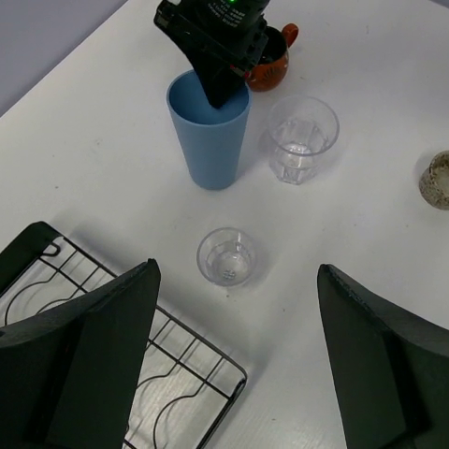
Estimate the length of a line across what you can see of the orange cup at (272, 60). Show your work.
Real span ≈ 9.5 cm
Edges: (261, 91), (285, 26)
Span in the image = √((285 - 261)² + (91 - 26)²) = 69 px
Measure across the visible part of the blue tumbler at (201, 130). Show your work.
Real span ≈ 7.4 cm
Edges: (174, 125), (242, 138)
Span in the image = √((242 - 174)² + (138 - 125)²) = 69 px
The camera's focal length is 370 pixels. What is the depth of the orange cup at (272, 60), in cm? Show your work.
Depth = focal length × real span / span in the image = 370 × 9.5 / 69 = 50.9 cm
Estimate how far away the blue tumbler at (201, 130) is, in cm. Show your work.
Depth = focal length × real span / span in the image = 370 × 7.4 / 69 = 39.7 cm
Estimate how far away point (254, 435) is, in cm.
38.6
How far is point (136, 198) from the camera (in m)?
0.479
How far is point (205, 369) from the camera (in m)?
0.405
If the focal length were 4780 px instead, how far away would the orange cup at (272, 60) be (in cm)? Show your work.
Depth = focal length × real span / span in the image = 4780 × 9.5 / 69 = 658.1 cm
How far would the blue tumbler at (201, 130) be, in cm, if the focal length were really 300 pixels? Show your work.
Depth = focal length × real span / span in the image = 300 × 7.4 / 69 = 32.2 cm
